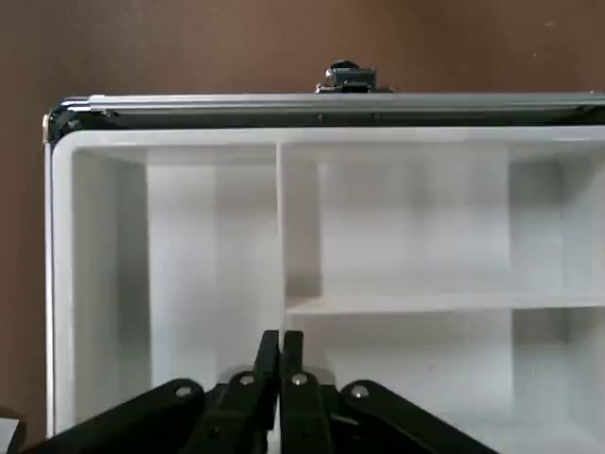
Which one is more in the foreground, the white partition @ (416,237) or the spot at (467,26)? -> the white partition @ (416,237)
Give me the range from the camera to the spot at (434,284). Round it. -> 18 centimeters
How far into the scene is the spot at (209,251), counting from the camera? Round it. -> 18 centimeters
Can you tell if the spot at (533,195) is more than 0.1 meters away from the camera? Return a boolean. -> true
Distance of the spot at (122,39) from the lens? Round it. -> 26 centimeters
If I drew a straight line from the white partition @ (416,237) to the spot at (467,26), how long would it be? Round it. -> 19 centimeters
